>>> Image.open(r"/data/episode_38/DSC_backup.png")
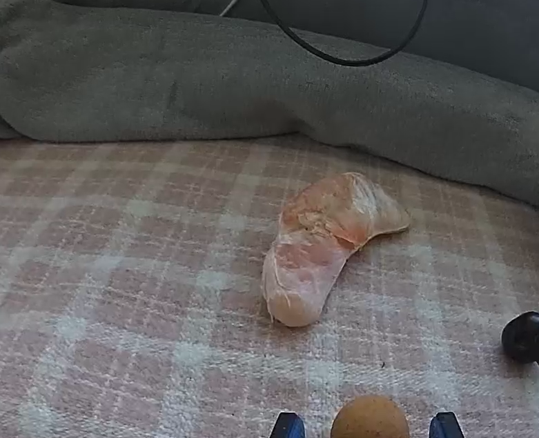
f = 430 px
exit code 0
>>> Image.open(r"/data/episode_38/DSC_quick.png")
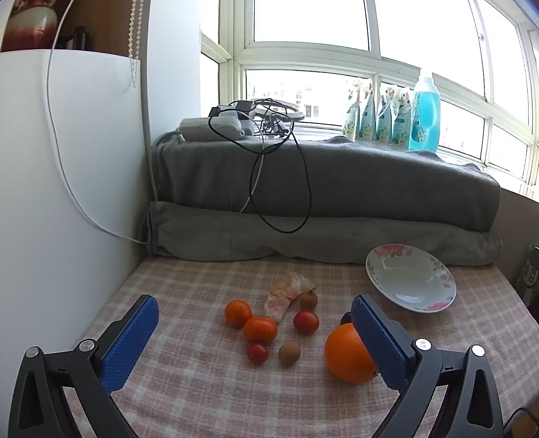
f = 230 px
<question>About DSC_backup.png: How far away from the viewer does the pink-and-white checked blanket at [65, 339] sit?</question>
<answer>About 5.6 inches from the camera.</answer>
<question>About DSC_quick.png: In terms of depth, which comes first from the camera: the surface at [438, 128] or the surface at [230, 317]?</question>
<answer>Should be the surface at [230, 317].</answer>
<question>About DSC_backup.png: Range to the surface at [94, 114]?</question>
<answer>About 10.0 inches from the camera.</answer>
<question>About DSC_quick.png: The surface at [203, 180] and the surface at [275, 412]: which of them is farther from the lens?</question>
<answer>It's the surface at [203, 180].</answer>
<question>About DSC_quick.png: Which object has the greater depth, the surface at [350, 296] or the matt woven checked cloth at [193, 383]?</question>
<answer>That's the surface at [350, 296].</answer>
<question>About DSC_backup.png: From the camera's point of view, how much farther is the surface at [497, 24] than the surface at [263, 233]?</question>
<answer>Close to 2.0 inches.</answer>
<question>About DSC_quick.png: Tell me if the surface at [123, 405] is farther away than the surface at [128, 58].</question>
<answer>no</answer>
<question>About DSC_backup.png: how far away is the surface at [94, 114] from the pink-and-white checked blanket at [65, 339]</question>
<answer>It comes to 6.3 inches.</answer>
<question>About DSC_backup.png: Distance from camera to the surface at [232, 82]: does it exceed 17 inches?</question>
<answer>no</answer>
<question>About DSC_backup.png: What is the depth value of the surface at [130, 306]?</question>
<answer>Its depth is about 6.3 inches.</answer>
